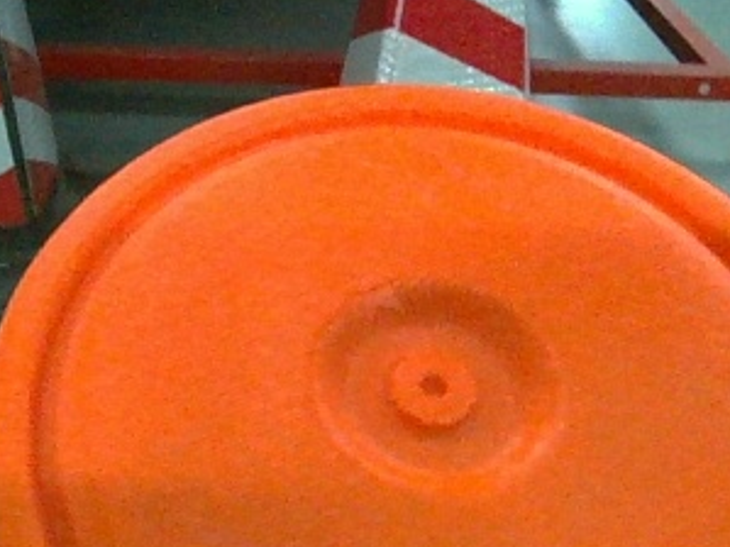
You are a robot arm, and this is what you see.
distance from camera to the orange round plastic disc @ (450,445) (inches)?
2.5 inches.
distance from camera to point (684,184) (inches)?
2.7 inches.
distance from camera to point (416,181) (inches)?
2.6 inches.
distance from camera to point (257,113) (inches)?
2.7 inches.
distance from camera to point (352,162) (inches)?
2.6 inches.
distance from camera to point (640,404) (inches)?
2.6 inches.
